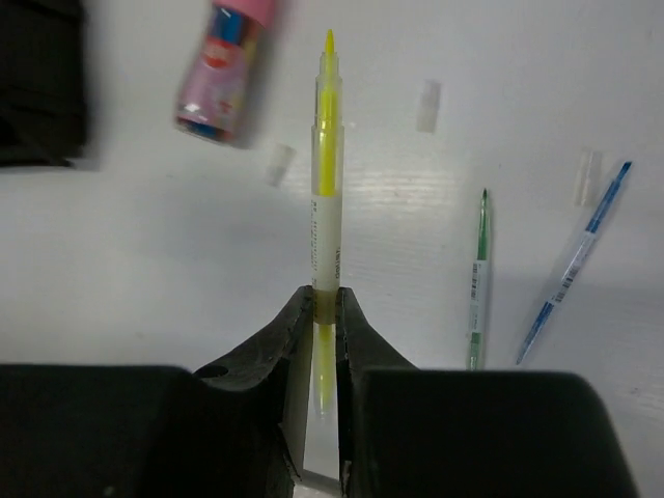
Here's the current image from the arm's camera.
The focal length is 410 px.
Which one is deeper in the image, the spot at x=146, y=162 or the spot at x=297, y=359? -> the spot at x=146, y=162
Estimate how far from the lens the spot at x=503, y=56 is. No need to be exact. -> 25 cm
How much distance separates the camera from the spot at x=229, y=246? No need to be exact. -> 35 cm
Guess how far the spot at x=276, y=19 is from the lens. No need to be exact. -> 31 cm
Which one is less deep in the scene, the spot at x=208, y=183 or the spot at x=286, y=402? -> the spot at x=286, y=402
